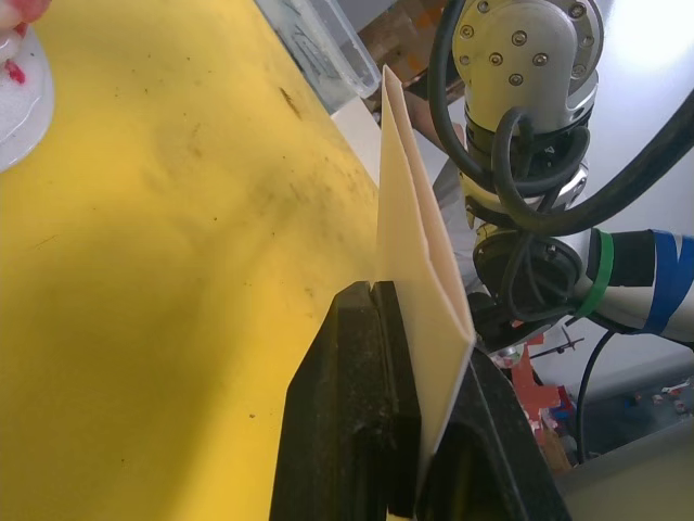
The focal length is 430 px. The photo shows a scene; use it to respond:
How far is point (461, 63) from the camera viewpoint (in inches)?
7.36

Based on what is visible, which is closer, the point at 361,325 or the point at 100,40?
the point at 361,325

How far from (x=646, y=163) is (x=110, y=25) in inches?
9.66

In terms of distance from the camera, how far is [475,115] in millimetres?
203

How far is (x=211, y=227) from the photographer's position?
0.212 m

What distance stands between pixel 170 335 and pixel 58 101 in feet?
0.343

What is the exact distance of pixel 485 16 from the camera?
6.54 inches

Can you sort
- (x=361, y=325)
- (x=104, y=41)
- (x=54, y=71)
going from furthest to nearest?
(x=104, y=41)
(x=54, y=71)
(x=361, y=325)

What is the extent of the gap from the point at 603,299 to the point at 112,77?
1.073 feet

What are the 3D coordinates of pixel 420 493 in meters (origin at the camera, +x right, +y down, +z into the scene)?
(0.011, 0.034, 0.062)

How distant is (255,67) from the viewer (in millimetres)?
348

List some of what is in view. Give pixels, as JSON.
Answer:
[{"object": "matchbox", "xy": [418, 271]}]

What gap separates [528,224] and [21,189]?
0.167 m

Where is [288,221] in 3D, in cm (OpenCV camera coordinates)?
(-3.8, -2.3, 27.9)

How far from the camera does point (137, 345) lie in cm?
14.7

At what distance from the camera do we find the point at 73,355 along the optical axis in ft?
0.418

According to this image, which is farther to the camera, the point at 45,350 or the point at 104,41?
the point at 104,41

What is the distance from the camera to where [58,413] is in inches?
4.59
